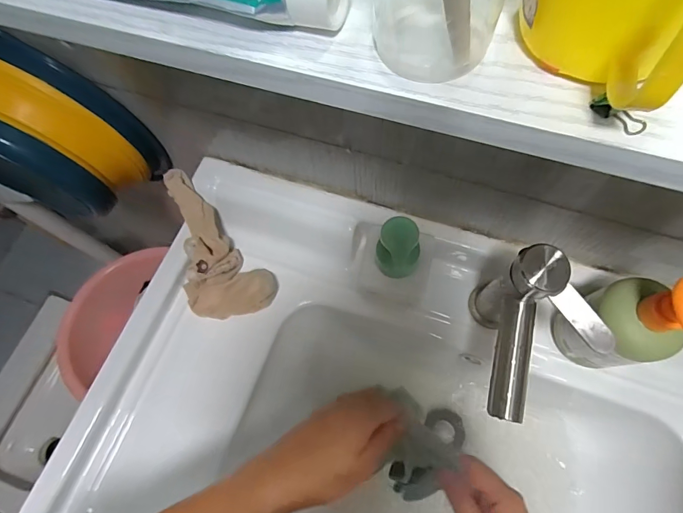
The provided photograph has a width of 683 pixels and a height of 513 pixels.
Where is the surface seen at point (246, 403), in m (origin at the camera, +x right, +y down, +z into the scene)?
(-0.109, 0.168, 0.478)

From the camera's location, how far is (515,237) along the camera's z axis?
0.442m

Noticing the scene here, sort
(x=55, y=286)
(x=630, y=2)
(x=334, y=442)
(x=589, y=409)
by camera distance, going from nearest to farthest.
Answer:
(x=630, y=2)
(x=334, y=442)
(x=589, y=409)
(x=55, y=286)

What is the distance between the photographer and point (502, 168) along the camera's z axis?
0.366m

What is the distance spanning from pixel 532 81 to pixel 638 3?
0.148 feet

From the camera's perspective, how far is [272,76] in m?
0.182

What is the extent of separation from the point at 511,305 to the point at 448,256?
0.126 meters

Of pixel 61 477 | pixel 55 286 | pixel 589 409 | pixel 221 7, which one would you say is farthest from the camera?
pixel 55 286

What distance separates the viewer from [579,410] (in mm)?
514

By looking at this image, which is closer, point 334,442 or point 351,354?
point 334,442

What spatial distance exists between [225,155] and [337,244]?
18.2cm

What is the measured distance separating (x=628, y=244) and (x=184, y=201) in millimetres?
498

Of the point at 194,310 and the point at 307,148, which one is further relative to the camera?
the point at 194,310

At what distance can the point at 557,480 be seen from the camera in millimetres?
506

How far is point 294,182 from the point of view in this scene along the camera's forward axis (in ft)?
1.661

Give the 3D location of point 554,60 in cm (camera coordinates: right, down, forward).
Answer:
(8.6, -7.9, 15.8)

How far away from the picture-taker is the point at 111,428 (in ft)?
1.526

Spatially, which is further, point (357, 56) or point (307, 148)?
point (307, 148)

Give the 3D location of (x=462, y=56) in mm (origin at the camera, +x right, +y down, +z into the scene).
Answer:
(51, -83, 163)

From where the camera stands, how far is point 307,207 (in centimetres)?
50.8

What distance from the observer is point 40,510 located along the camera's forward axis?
41.9 centimetres

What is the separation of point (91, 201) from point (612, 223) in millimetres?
610

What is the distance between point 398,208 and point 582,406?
349mm
